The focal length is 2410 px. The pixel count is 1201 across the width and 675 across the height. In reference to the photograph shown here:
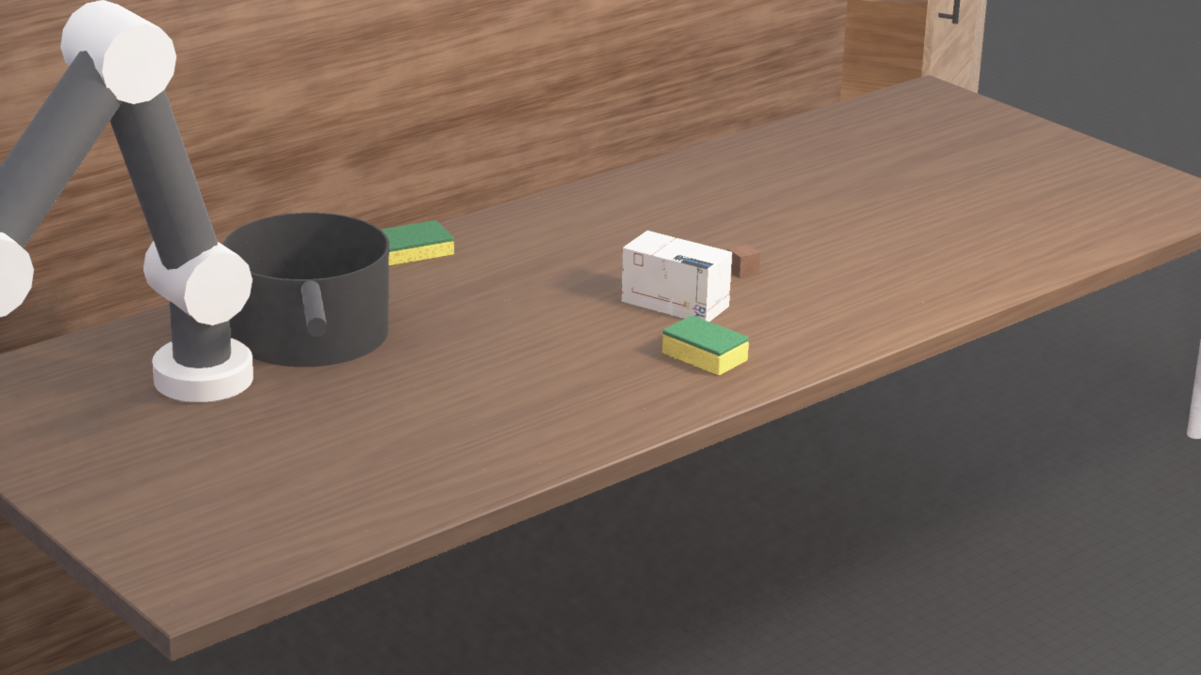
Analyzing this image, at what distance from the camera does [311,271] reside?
3025 mm

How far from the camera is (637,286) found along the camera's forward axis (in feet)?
9.935

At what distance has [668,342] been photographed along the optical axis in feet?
9.542

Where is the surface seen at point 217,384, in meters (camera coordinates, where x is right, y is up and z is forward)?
(-0.440, -0.054, 2.774)

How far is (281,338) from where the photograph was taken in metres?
2.855

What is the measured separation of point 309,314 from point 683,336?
1.554 ft

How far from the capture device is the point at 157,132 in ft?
8.610

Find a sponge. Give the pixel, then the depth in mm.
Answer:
(418,242), 3137 mm

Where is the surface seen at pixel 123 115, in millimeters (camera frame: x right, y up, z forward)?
(-515, 239, 2606)

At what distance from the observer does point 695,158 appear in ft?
11.433

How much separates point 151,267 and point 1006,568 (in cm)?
151.0

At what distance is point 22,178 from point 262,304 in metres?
0.423

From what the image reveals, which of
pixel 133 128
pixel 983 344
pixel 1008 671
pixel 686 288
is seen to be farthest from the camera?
pixel 983 344

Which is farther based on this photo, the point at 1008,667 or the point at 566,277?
the point at 1008,667

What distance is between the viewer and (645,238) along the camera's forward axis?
119.75 inches

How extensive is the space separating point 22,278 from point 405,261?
2.457ft

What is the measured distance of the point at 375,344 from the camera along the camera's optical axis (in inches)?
114.72

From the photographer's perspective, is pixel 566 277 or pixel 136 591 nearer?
pixel 136 591
